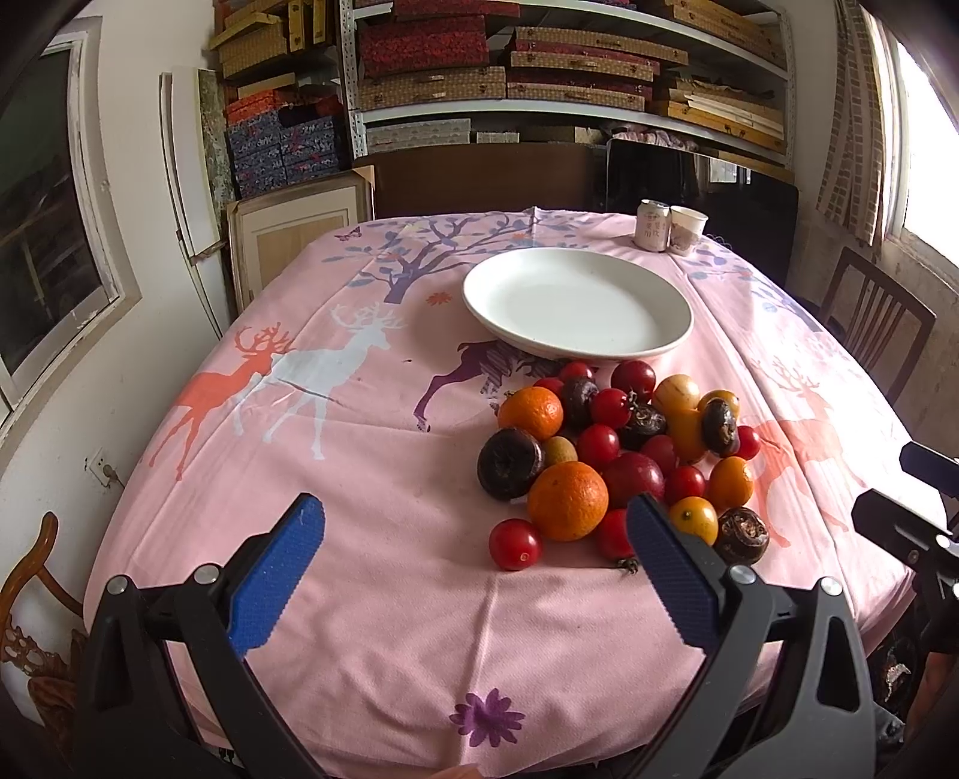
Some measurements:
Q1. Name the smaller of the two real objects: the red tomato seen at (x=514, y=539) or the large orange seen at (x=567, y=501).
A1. the red tomato

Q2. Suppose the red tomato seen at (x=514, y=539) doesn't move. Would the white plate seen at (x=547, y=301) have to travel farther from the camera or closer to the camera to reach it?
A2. closer

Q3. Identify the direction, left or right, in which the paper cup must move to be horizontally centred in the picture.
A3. left

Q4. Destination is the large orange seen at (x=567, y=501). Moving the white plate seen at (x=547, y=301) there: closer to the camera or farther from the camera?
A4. closer

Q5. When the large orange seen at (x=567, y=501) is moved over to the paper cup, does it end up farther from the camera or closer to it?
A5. farther

